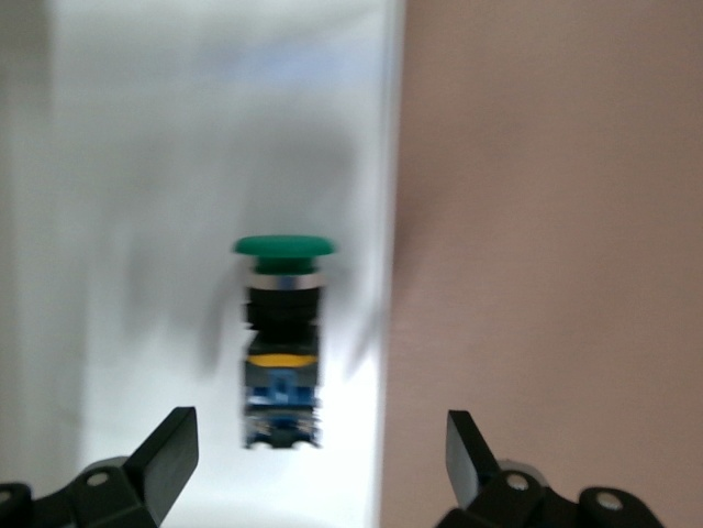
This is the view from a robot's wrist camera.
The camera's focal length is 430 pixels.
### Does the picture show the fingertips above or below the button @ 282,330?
below

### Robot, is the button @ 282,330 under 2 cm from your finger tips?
no

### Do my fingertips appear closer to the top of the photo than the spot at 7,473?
yes

